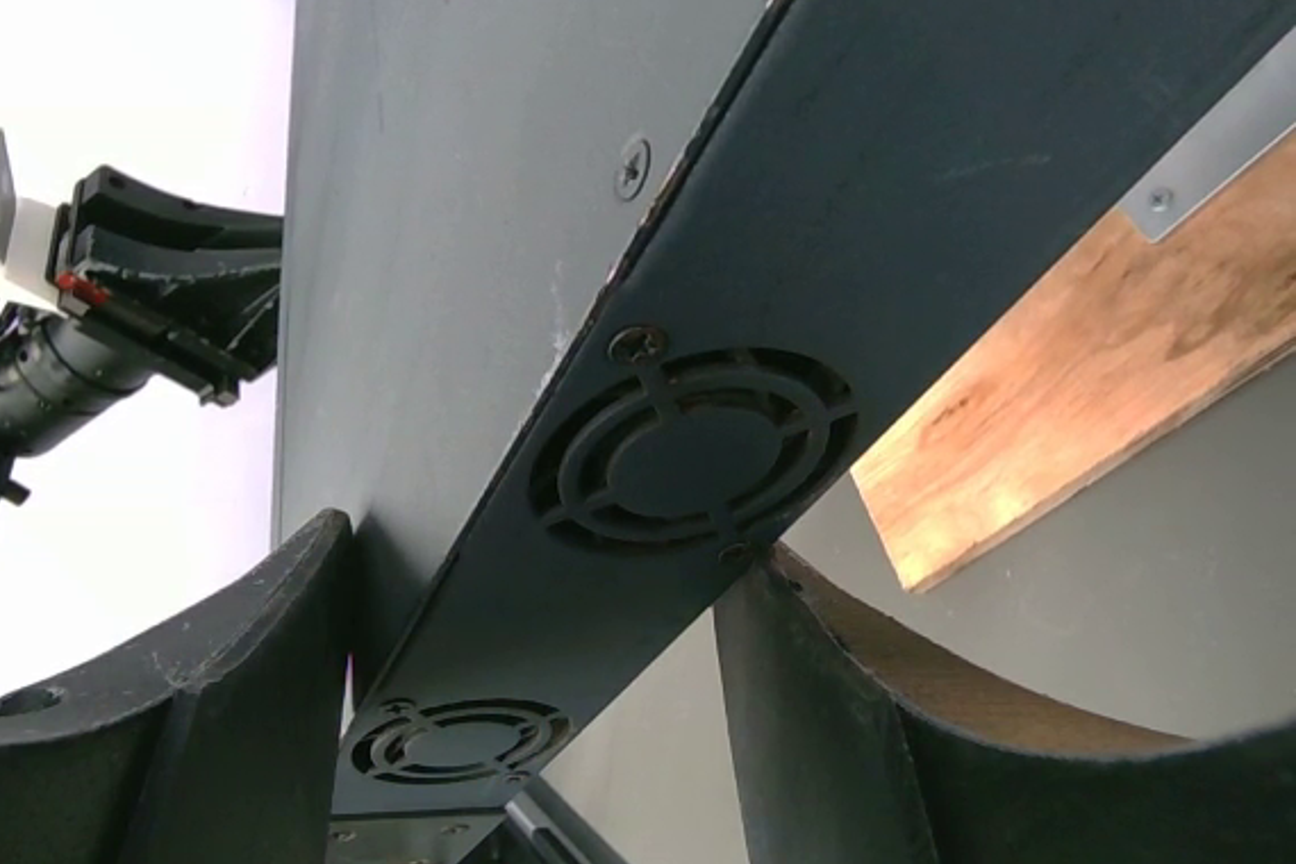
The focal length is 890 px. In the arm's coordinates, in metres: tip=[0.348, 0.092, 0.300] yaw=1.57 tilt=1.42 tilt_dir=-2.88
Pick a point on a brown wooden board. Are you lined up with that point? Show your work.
Brown wooden board: pixel (1137, 330)
Spot straight below the gripper: (546, 526)
Gap right in the picture ~ -0.019 m (measured parallel to the ground, though from here the point appears right of the landing spot)
Gap up in the picture ~ 0.118 m
Picture right, in the arm's axes = (cos(yaw), sin(yaw)) = (cos(1.57), sin(1.57)) = (0.001, 1.000)
Picture up, in the arm's axes = (-sin(yaw), cos(yaw)) = (-1.000, 0.001)
Move = gap right * picture right + gap up * picture up = -0.019 * (0.001, 1.000) + 0.118 * (-1.000, 0.001) = (-0.118, -0.019) m
Goal = tip + move = (0.348, 0.092) + (-0.118, -0.019) = (0.230, 0.073) m
Distance to move = sqrt((-0.118)**2 + (-0.019)**2) = 0.120 m
Lined up (within 0.02 m)? 0.120 >= 0.02, so no
